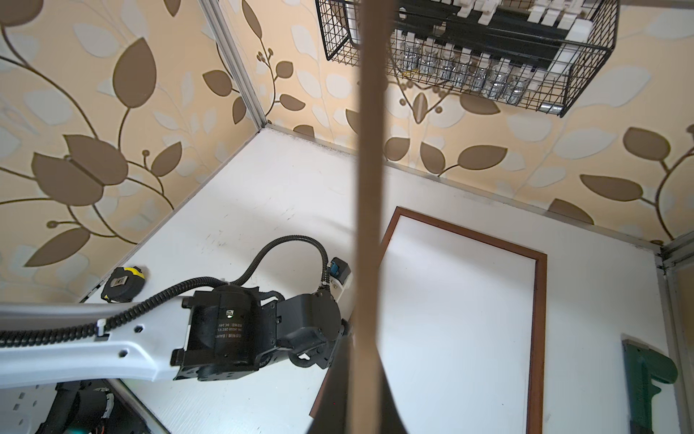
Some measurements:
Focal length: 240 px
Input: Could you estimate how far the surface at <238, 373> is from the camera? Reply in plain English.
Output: The distance between the lens and the surface at <238, 373> is 252mm.
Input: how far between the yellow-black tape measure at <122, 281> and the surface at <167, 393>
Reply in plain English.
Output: The Euclidean distance from the yellow-black tape measure at <122, 281> to the surface at <167, 393> measures 269mm.
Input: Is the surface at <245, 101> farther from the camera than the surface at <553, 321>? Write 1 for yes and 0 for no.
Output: 1
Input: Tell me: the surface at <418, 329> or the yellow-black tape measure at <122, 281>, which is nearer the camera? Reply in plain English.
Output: Between the surface at <418, 329> and the yellow-black tape measure at <122, 281>, the one more in the foreground is the surface at <418, 329>.
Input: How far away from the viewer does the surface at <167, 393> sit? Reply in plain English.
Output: The range from the camera to the surface at <167, 393> is 451mm.
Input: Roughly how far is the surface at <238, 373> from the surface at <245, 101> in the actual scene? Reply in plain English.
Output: The surface at <245, 101> lies at a distance from the surface at <238, 373> of about 849mm.
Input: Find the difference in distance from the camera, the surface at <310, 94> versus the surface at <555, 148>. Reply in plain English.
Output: The depth gap between the surface at <555, 148> and the farther surface at <310, 94> is 220mm.
